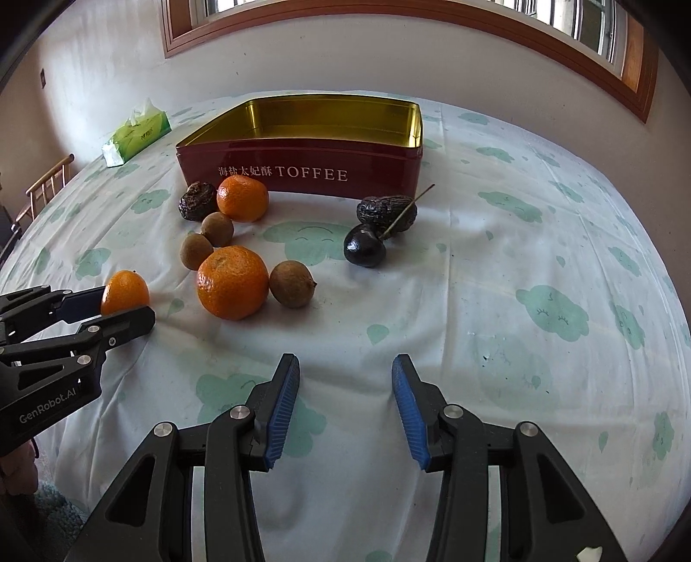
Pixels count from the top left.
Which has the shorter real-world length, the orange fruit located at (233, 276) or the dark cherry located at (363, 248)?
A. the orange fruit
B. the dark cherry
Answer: B. the dark cherry
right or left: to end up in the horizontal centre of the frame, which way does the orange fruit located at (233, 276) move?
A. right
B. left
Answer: A. right
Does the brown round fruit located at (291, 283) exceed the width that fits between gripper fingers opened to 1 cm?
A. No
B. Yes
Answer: B. Yes
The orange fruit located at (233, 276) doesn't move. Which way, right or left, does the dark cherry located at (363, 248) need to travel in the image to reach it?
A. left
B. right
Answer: A. left
